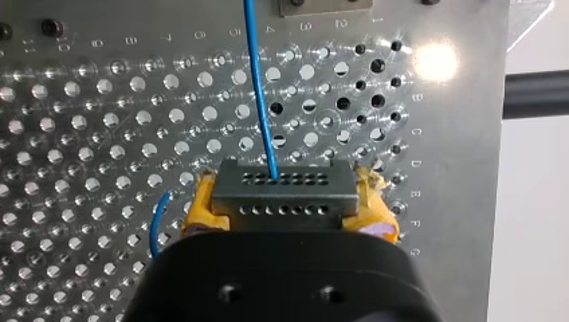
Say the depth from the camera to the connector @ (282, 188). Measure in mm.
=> 123 mm
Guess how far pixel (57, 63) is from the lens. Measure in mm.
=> 239 mm
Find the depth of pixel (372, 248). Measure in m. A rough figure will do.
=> 0.09 m
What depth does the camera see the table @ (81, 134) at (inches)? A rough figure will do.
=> 10 in
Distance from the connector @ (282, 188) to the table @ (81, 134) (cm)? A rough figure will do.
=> 18 cm
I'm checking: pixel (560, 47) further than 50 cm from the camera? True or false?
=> False
